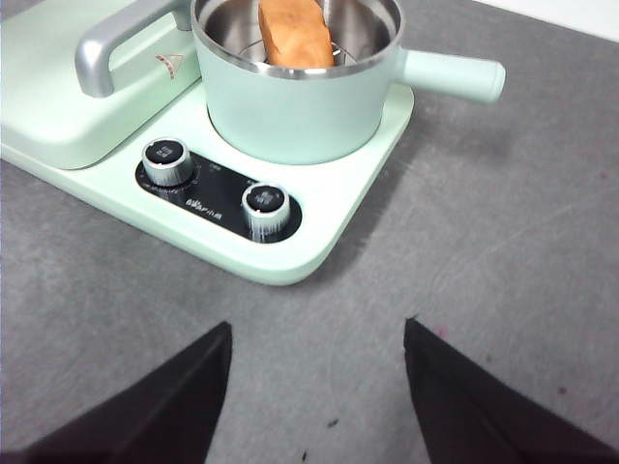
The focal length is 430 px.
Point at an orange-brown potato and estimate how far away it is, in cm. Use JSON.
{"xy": [295, 32], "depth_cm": 32.0}
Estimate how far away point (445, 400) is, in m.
0.091
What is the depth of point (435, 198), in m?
0.412
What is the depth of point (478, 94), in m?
0.334
